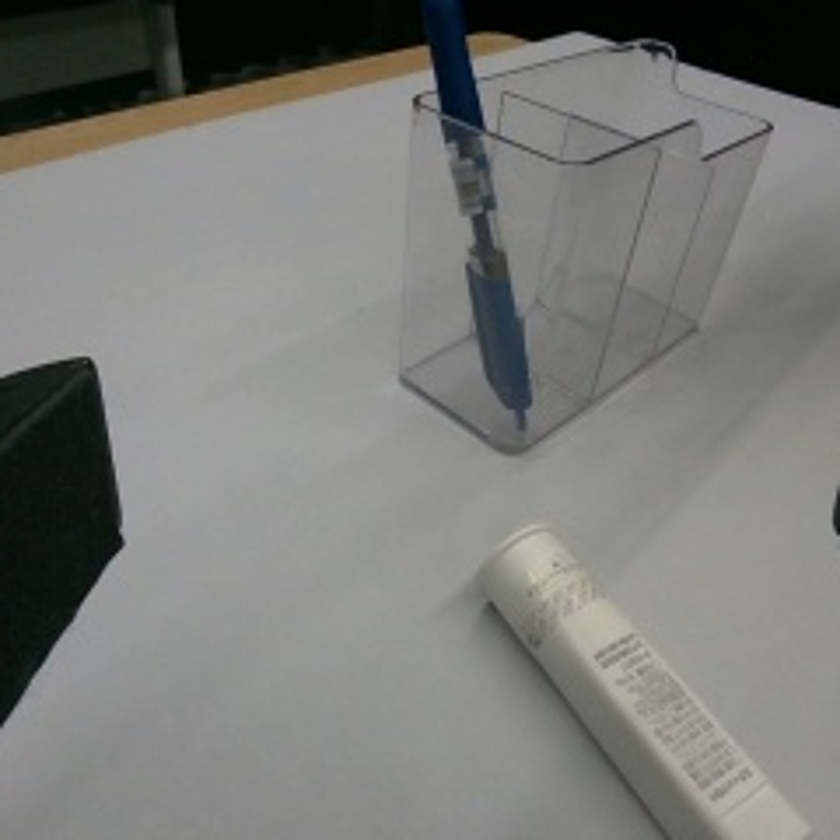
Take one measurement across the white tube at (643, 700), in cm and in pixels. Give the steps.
Actual size ≈ 2.3 cm
Edge pixels: (599, 739), (673, 675)
Apparent size = √((673 - 599)² + (739 - 675)²) = 98 px
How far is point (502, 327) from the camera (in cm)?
23.3
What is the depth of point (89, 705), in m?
0.183
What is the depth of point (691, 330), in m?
0.320
